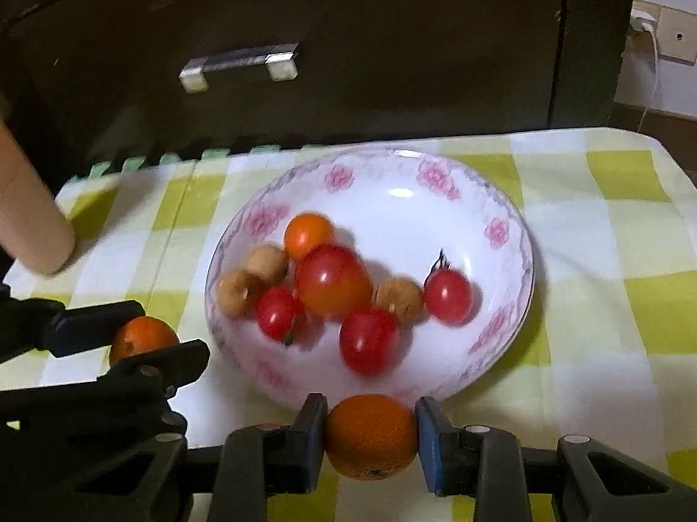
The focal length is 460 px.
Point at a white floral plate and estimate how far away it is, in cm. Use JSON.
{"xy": [402, 207], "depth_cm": 29.7}
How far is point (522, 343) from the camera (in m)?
0.244
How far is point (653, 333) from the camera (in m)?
0.228
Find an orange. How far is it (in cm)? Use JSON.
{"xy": [371, 432], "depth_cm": 12.7}
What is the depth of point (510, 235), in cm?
24.9
